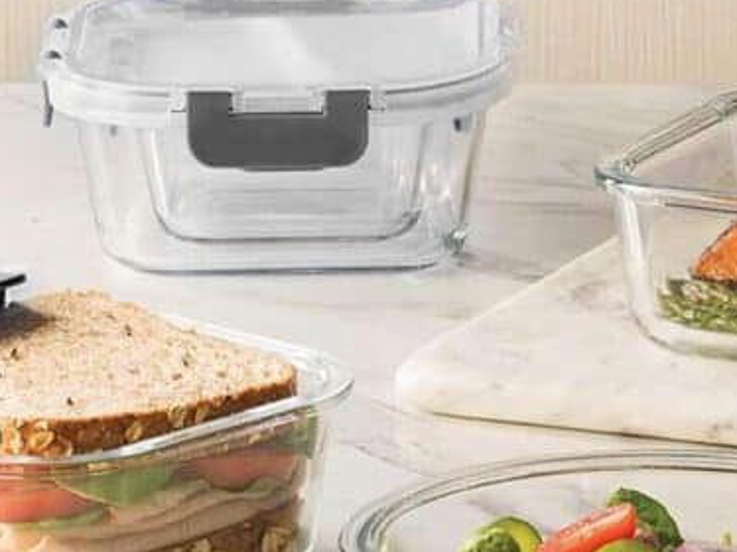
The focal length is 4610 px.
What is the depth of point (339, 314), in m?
1.457
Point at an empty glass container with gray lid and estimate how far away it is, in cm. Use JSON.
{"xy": [278, 121], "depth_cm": 146.1}
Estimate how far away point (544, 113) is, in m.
1.690
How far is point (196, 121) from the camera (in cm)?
146.0
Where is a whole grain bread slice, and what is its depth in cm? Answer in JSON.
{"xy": [62, 381], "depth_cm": 124.5}
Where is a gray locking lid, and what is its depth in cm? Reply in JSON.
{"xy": [274, 54], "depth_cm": 152.2}
